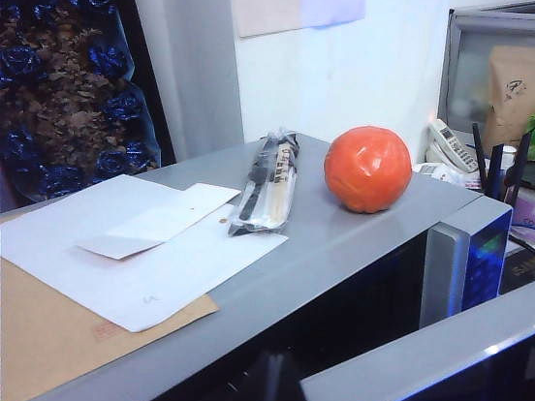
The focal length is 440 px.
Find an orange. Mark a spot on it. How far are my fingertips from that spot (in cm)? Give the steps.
Where the fingertips would meet: pixel (275, 360), depth ≈ 9.5 cm
Orange: pixel (368, 169), depth ≈ 35.1 cm
Ahead = object depth - fingertip depth = 35.1 - 9.5 = 25.6 cm
Right of the fingertips ≈ 5.0 cm
Down from the fingertips ≈ -5.0 cm
Total distance = √(ahead² + right² + down²) = √(25.6² + 5.0² + (-5.0)²) = 26.6 cm
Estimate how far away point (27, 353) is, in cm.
24.4
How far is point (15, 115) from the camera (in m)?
0.522
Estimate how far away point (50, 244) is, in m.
0.341
